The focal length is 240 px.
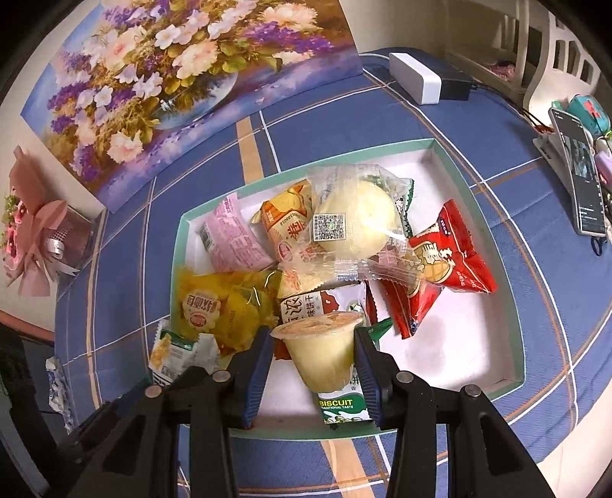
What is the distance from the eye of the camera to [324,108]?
0.912ft

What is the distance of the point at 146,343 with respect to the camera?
0.24 metres

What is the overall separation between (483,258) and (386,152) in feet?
0.43

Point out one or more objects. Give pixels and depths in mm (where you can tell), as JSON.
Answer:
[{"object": "white power box", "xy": [414, 78]}, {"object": "stand", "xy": [557, 157]}, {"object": "yellow jelly cup", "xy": [321, 351], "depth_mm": 101}, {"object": "flower painting", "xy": [183, 77]}, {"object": "green biscuit packet", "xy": [342, 406], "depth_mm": 133}, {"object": "pink bouquet", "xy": [34, 238]}]

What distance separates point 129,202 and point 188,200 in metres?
0.22

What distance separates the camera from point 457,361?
0.15 m

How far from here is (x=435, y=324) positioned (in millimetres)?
160

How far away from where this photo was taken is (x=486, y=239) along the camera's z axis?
0.481ft

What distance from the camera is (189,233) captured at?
24.7 centimetres

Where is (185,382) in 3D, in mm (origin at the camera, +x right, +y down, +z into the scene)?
(-70, 64, 109)

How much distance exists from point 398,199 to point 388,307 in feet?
0.27

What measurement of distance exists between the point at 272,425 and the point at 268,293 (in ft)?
0.38

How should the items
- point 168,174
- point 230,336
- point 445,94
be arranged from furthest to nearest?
point 168,174, point 445,94, point 230,336

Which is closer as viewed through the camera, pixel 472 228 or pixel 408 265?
pixel 408 265

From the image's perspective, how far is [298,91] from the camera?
30.7 cm

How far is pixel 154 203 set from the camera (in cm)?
32.7

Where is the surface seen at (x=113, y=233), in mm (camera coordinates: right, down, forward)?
(-411, -77, 359)

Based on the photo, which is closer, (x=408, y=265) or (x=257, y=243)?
(x=408, y=265)
